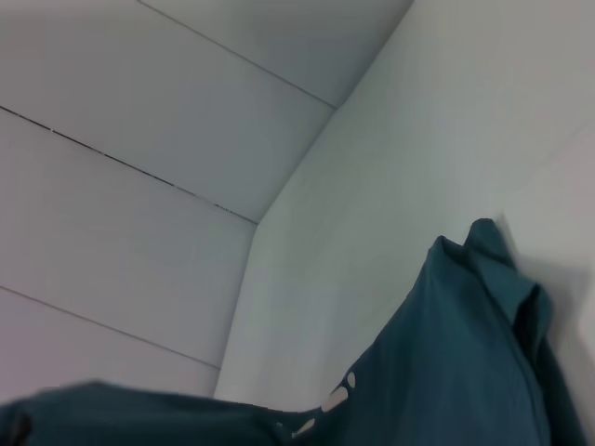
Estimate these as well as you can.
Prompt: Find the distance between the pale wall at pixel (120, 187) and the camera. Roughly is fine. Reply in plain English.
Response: Roughly 1.23 m.

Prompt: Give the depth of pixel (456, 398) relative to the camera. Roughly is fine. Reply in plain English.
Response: The camera is 0.39 m from pixel (456, 398).

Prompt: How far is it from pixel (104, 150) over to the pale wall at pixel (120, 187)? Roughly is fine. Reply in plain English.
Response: They're about 0.09 m apart.

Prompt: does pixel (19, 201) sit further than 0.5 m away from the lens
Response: yes

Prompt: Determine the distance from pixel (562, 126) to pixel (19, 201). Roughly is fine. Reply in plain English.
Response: I get 1.02 m.

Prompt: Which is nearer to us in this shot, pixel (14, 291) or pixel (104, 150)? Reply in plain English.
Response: That would be pixel (14, 291).

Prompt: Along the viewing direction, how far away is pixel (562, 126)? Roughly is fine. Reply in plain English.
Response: I'd say 0.42 m.

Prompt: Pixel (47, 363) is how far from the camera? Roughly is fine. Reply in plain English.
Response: Somewhere near 0.97 m.

